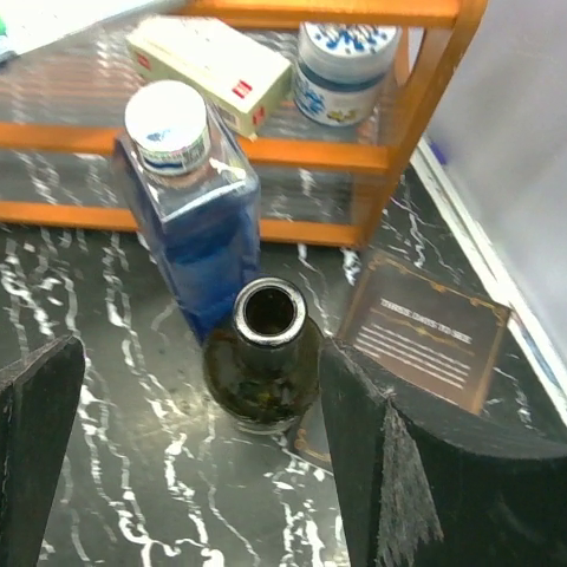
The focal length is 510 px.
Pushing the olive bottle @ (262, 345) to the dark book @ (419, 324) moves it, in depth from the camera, farther
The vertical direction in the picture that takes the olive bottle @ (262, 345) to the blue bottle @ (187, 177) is up.
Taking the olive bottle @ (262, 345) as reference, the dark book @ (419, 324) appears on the right side in the photo.
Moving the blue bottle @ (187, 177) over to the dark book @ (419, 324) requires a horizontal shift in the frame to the right.
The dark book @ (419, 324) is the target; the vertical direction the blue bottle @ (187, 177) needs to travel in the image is down.
